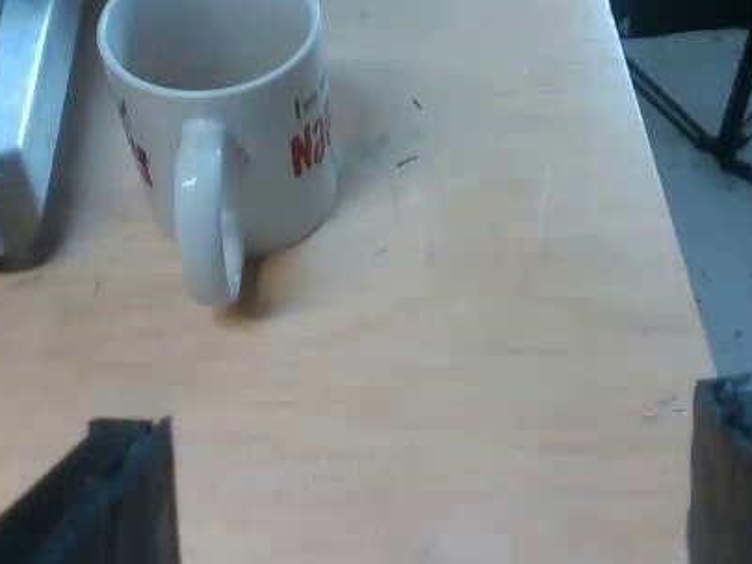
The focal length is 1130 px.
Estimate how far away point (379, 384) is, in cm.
43.2
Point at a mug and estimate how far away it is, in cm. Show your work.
Location: (214, 97)
Opposite edges: (133, 158), (330, 83)
Size in pixels = √((330 − 133)² + (158 − 83)²) = 211 px
True size ≈ 8.1 cm
Distance from the camera = focal length × true size / size in pixels = 1130 × 8.1 / 211 = 43.4 cm
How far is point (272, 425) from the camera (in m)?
0.421
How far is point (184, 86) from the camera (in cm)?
48.0
